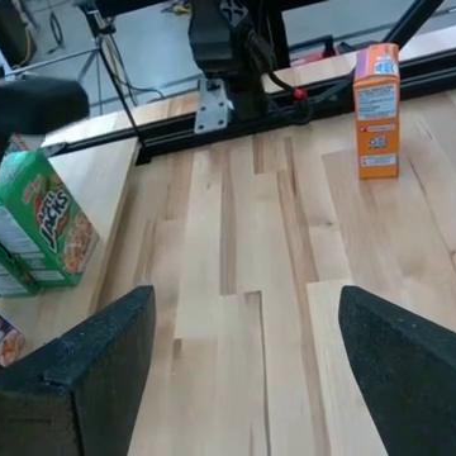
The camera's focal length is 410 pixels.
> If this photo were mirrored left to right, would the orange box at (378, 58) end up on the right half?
no
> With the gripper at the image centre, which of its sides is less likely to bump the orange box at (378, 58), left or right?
left
